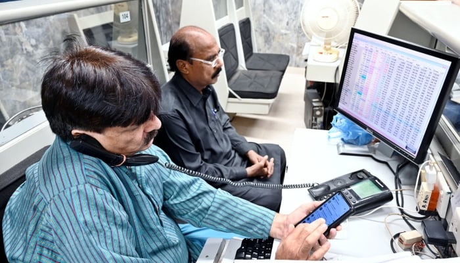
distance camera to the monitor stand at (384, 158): 1.4 metres.
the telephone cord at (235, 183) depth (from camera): 1.5 metres.
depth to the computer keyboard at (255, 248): 1.1 metres.
